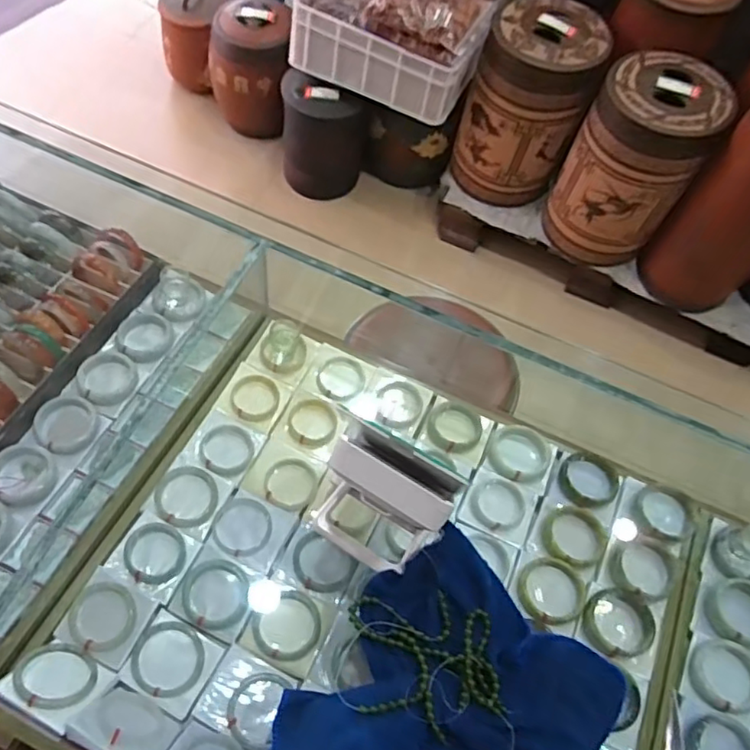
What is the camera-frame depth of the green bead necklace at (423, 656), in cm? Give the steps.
Opposite edges: (354, 707), (504, 707)
Actual size across the line of sight ≈ 12.6 cm
Size in pixels = 504 − 354 = 150 px
Focal length ≈ 600 px
Distance from the camera = focal length × actual size ÷ size in pixels = 600 × 12.6 ÷ 150 = 50.4 cm
